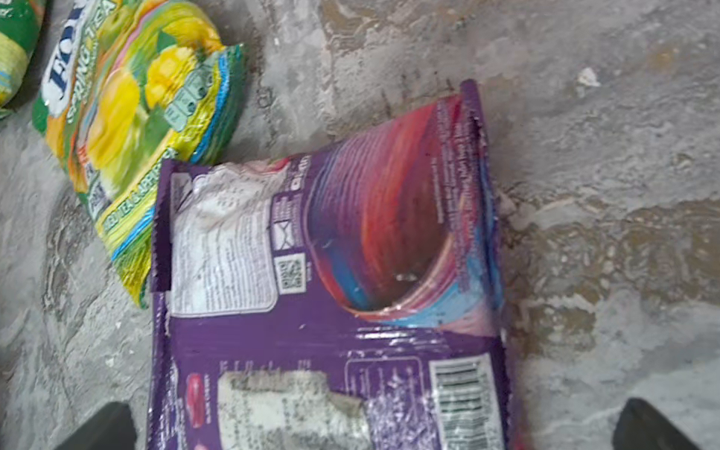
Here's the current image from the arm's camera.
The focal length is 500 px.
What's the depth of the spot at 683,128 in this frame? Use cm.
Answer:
13.8
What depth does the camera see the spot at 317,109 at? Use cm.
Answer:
21.2
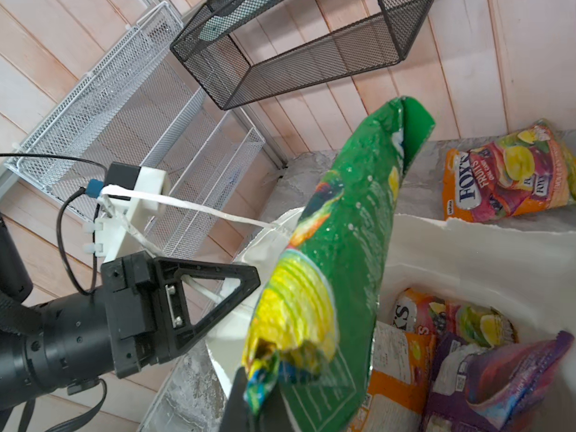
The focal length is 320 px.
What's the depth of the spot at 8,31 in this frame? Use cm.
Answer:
43.3
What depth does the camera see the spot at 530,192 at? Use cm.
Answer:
42.2
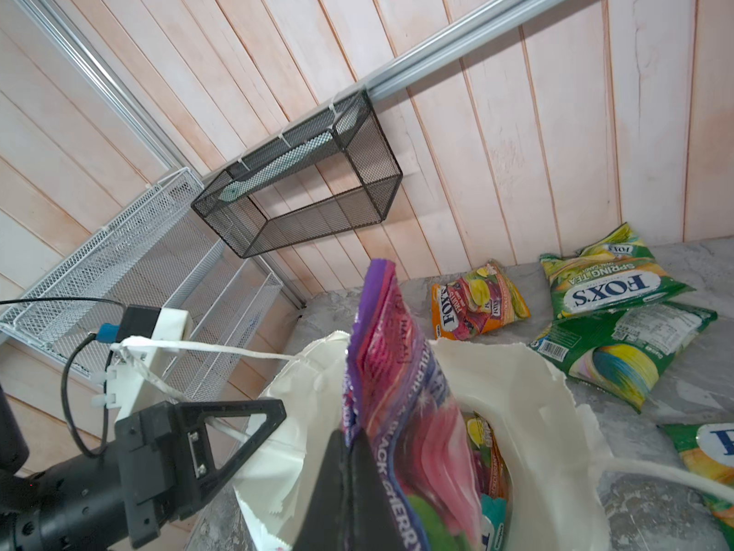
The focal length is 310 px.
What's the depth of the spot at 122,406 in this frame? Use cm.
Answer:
20.3
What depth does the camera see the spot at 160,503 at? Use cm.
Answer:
17.6
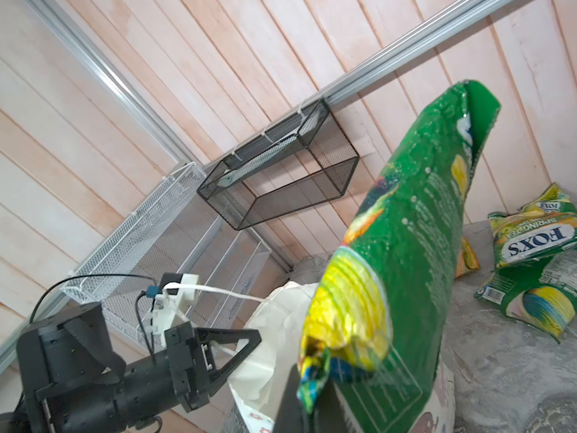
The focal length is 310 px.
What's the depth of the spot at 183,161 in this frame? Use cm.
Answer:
84.8
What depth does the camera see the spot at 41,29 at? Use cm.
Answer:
70.0
